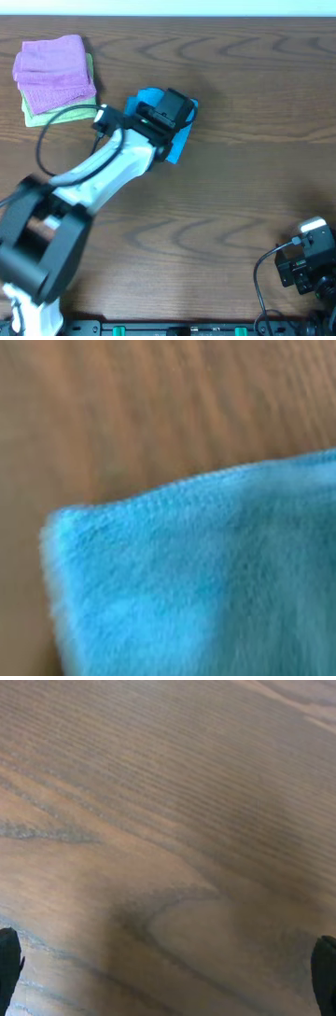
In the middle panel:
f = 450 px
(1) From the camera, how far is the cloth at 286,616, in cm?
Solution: The depth is 15.7 cm.
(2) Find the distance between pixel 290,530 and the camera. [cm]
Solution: Close to 16.3 cm.
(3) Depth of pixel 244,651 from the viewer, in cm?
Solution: Close to 15.2 cm.
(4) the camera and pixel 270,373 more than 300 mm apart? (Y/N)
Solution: N.
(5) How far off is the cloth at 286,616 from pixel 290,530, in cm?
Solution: About 3.1 cm.
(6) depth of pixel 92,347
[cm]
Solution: The depth is 15.0 cm.
